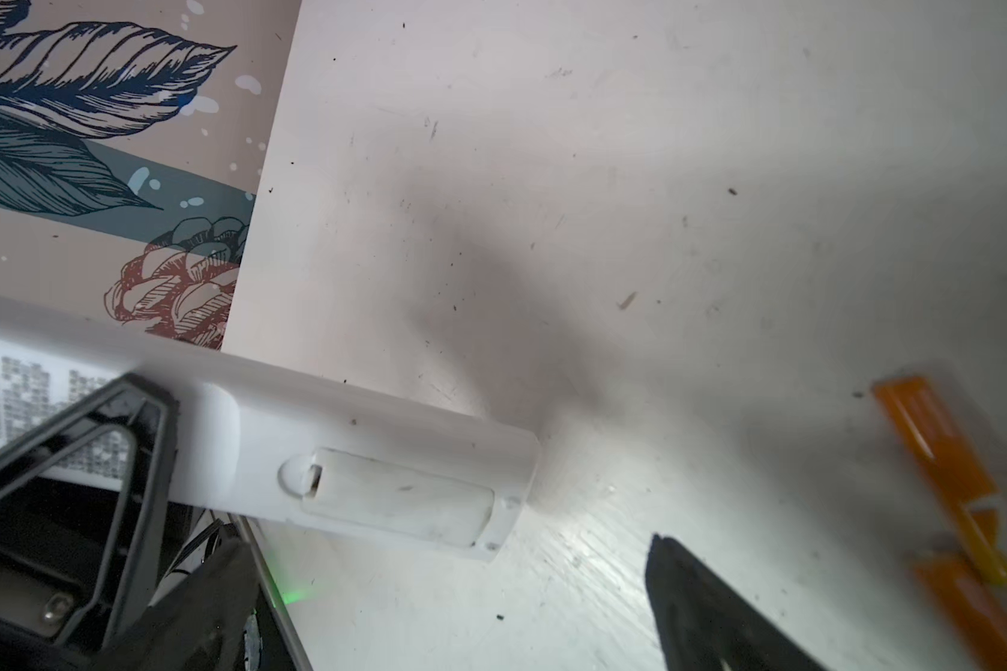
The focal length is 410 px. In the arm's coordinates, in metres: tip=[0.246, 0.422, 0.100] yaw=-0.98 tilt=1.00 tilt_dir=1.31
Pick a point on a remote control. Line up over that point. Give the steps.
Remote control: at (250, 436)
Spot straight below the gripper: (606, 506)
Error right in the picture: about -0.055 m
Error up in the picture: about 0.026 m
Picture right, in the arm's axes = (cos(yaw), sin(yaw)) = (cos(-0.98), sin(-0.98)) = (0.557, -0.830)
Picture up, in the arm's axes = (-sin(yaw), cos(yaw)) = (0.830, 0.557)
Move = error right * picture right + error up * picture up = -0.055 * (0.557, -0.830) + 0.026 * (0.830, 0.557) = (-0.009, 0.060) m
New position = tip + move = (0.246, 0.422) + (-0.009, 0.060) = (0.237, 0.482) m
Distance to move = sqrt((-0.009)^2 + 0.060^2) = 0.061 m
Already lined up (within 0.02 m)? 0.061 >= 0.02, so no
